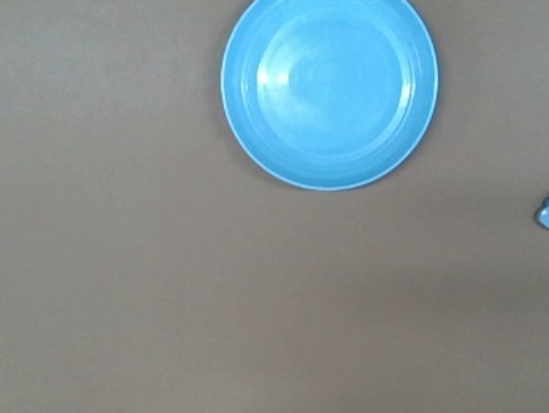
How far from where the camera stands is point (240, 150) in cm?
60.7

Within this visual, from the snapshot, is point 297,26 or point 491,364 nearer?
point 297,26

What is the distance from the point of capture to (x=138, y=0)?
0.592m

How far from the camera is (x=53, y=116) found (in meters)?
0.612

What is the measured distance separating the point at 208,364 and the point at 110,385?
0.108m

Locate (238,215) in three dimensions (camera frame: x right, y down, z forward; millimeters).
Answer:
(-35, 9, 616)

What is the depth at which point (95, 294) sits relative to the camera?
0.636 metres

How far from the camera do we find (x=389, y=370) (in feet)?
2.070

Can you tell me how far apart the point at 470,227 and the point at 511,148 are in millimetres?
87

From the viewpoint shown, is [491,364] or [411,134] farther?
[491,364]

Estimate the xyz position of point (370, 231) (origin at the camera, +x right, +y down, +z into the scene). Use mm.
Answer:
(96, 25, 611)

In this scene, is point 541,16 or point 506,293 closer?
point 541,16

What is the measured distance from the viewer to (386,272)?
61.6cm

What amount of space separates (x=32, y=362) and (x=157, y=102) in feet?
1.003

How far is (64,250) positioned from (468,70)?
43.8 cm

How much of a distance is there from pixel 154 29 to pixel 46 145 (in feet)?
0.515

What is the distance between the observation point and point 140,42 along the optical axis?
59.7 cm

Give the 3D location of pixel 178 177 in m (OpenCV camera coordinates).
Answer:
(-0.095, -0.029, 0.614)

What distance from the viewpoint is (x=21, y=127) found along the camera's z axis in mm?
615

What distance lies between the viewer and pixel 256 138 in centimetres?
58.8

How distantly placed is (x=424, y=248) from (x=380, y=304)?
0.072 meters
